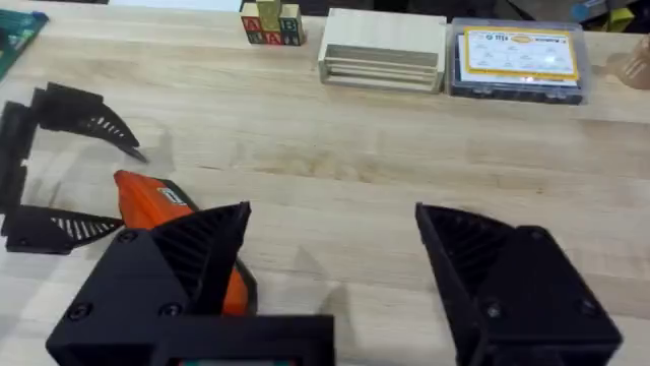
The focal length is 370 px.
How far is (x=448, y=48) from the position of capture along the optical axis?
1.993ft

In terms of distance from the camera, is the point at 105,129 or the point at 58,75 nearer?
the point at 105,129

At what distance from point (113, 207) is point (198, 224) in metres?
0.434

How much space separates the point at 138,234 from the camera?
0.141m

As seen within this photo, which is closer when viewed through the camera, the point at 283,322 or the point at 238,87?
the point at 283,322

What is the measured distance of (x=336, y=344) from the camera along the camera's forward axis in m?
0.426

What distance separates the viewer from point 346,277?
18.13 inches

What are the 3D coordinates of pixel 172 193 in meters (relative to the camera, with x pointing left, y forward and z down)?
(0.200, 0.474, 0.021)

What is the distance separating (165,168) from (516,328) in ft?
1.732

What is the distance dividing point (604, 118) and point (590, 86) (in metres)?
0.055

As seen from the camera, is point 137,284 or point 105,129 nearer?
point 137,284

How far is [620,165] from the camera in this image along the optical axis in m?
0.508

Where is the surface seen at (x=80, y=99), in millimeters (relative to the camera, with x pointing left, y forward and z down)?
(274, 409, -87)

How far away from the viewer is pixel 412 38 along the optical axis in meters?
0.558

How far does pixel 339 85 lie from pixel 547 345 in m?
0.528

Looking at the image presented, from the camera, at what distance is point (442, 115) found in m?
0.557

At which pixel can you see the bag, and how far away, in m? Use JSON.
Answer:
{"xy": [152, 199], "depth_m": 0.423}

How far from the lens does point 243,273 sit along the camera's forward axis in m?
0.468
